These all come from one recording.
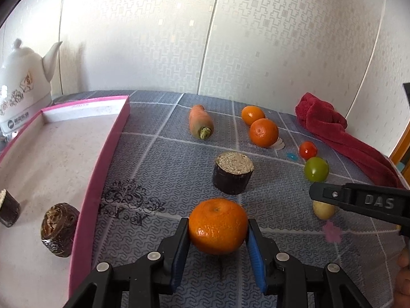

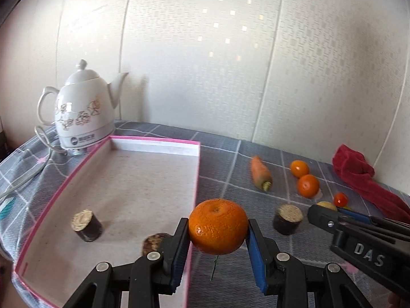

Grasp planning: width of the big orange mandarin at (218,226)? Somewhere near 1.4 inches.
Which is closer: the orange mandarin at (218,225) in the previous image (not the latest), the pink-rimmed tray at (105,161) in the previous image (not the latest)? The orange mandarin, I think.
